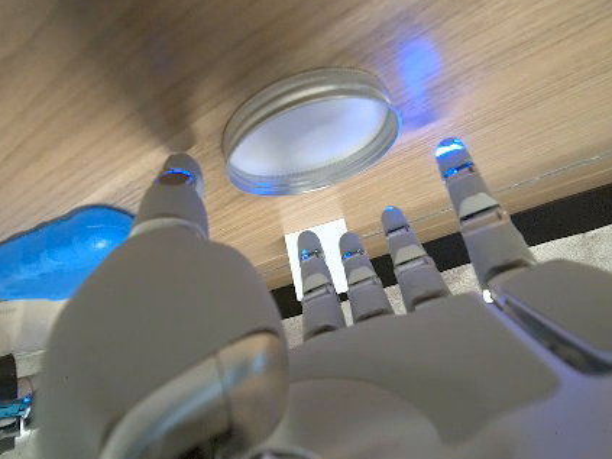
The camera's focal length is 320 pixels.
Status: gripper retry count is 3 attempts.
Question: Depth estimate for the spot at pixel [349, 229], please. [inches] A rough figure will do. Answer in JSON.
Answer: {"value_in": 15}

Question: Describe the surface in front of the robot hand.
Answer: It is a light brown surface with a wood grain.

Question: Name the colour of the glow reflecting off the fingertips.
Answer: Blue

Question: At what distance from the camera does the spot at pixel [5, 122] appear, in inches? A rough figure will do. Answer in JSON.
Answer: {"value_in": 4}

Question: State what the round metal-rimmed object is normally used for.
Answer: It is normally used to close the top of a jar.

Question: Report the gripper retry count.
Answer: 3 attempts

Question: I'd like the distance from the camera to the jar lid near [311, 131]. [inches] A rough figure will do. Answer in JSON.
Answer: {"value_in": 6}

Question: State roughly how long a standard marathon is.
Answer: A standard marathon is about 42.2 kilometres long.

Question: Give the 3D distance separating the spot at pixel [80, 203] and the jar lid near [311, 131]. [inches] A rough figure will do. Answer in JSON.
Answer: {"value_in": 5}

